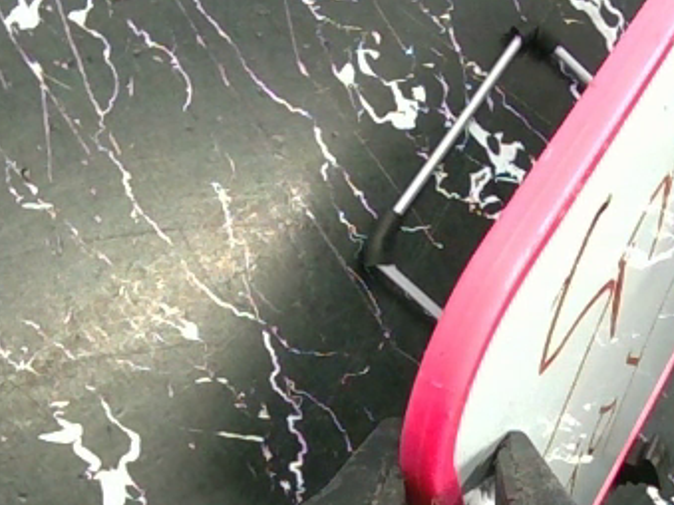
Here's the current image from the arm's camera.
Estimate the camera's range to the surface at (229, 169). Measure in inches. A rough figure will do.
The depth is 14 inches.

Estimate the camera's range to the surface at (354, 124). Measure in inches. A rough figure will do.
The depth is 15 inches.

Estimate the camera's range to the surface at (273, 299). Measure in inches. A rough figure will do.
The depth is 14 inches.

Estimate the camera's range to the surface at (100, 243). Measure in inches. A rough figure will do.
The depth is 13 inches.

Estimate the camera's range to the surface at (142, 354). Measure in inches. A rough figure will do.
The depth is 13 inches.

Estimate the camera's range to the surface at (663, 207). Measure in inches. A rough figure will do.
The depth is 7 inches.

